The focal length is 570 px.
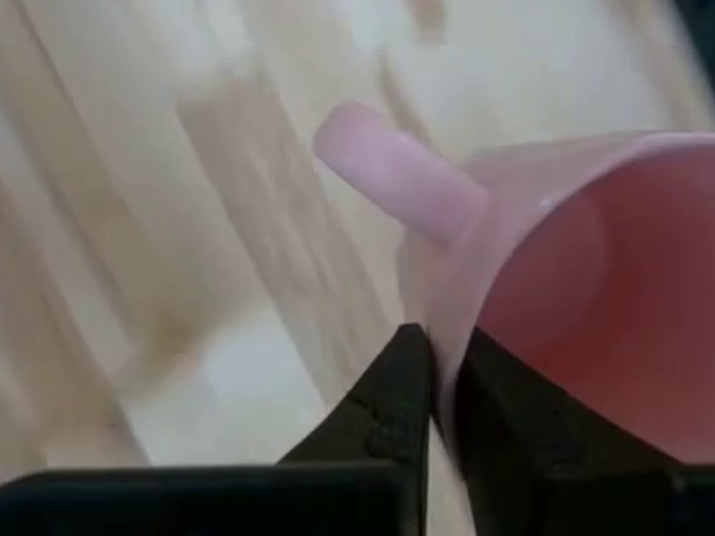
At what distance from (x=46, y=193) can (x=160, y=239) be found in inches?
2.21

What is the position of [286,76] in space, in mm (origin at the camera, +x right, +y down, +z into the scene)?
(-34, -92, 271)

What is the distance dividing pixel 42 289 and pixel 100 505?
0.27 m

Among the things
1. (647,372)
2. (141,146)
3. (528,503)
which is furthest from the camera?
(141,146)

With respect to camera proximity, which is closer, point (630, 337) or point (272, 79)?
point (630, 337)

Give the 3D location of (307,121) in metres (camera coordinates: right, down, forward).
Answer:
(-0.024, -0.070, 0.271)

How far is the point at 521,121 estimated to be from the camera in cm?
28.1

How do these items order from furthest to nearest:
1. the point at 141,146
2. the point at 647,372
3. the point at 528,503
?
the point at 141,146
the point at 647,372
the point at 528,503

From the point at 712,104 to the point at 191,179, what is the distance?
27.4 centimetres

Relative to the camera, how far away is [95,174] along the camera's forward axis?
10.51 inches

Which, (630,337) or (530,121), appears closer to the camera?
(630,337)

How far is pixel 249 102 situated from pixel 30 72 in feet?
0.33

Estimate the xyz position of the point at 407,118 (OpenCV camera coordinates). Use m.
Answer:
(0.025, -0.074, 0.279)

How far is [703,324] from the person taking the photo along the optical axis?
0.438ft

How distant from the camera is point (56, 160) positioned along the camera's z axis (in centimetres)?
26.7

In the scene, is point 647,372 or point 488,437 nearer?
point 488,437

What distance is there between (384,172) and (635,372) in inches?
3.36

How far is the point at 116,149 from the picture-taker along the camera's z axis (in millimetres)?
267

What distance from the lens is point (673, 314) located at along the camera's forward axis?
0.14 meters

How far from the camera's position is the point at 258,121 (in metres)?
0.27

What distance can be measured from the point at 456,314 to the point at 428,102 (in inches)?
8.12

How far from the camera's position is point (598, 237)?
0.15 meters

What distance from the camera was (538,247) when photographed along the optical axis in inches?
5.86
